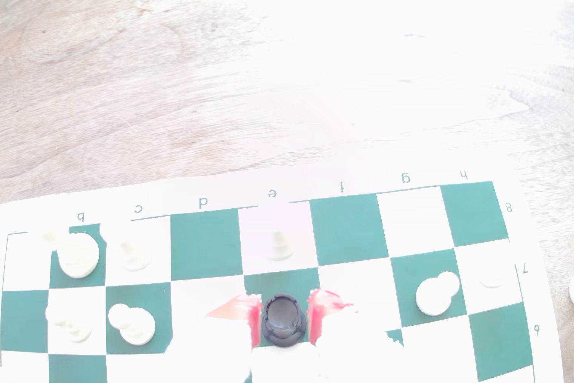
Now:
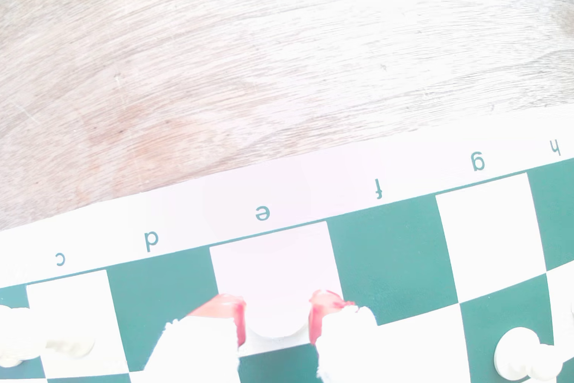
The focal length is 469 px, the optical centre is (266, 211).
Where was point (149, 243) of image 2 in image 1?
[201, 204]
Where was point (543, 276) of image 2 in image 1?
[451, 250]
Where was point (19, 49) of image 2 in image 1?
[124, 84]
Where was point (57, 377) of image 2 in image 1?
[115, 285]
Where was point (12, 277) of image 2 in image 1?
[97, 218]
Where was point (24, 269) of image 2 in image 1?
[109, 213]
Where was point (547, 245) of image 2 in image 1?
[455, 231]
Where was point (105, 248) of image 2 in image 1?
[172, 205]
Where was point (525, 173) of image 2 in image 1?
[438, 187]
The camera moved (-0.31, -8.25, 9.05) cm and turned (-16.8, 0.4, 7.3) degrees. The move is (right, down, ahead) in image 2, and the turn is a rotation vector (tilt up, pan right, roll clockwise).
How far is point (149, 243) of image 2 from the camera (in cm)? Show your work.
Same point in image 1: (201, 204)
Lens distortion: small
Without the rotation = (201, 204) rotated by (16.8, -0.4, -7.3) degrees = (185, 71)
Disparity in y = 71 - 243 = -172 px
Pixels from centre = 71 - 211 = -140 px
Depth = (focal length × move down - pixels from centre × move ahead) / disparity = (469 × (-8.25) - (-140) × 9.05) / (-172) = (-3869.25 - (-1267)) / (-172) = -2602.25 / (-172) = 15.1 cm
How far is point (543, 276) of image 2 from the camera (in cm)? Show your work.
Same point in image 1: (451, 250)
Lens distortion: too large to triangulate
Estimated depth ≈ 13.6 cm
